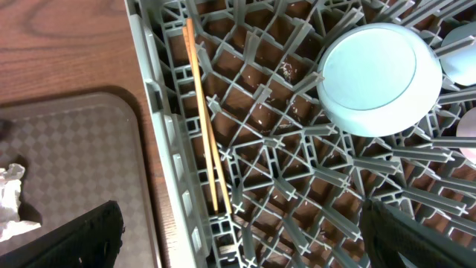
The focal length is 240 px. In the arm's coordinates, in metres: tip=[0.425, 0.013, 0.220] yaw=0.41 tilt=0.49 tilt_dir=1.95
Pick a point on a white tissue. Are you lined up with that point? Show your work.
White tissue: at (13, 227)
Going straight down, the gripper lands at: (234, 170)
Gap right in the picture: about -0.275 m
Gap up in the picture: about -0.071 m
Picture right, in the arm's axes = (cos(yaw), sin(yaw)) = (cos(0.41), sin(0.41)) = (0.917, 0.399)
Picture up, in the arm's axes = (-sin(yaw), cos(yaw)) = (-0.399, 0.917)
Move = gap right * picture right + gap up * picture up = -0.275 * (0.917, 0.399) + (-0.071) * (-0.399, 0.917) = (-0.224, -0.175) m
New position = tip + move = (0.425, 0.013) + (-0.224, -0.175) = (0.201, -0.162) m
Distance to move = sqrt((-0.224)^2 + (-0.175)^2) = 0.284 m
Lined up (within 0.02 m)? 0.284 >= 0.02, so no
